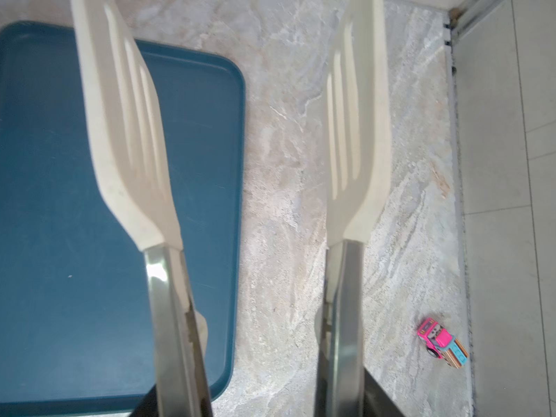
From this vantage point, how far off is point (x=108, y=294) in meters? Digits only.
0.232

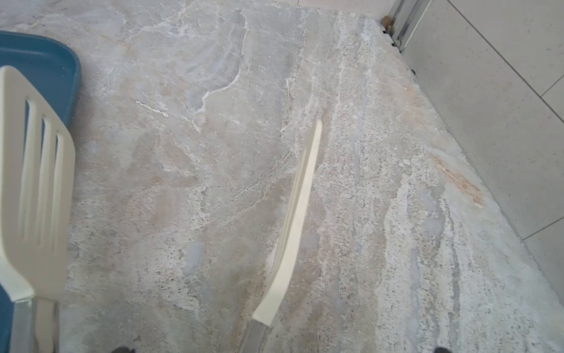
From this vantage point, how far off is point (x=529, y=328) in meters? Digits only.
0.196

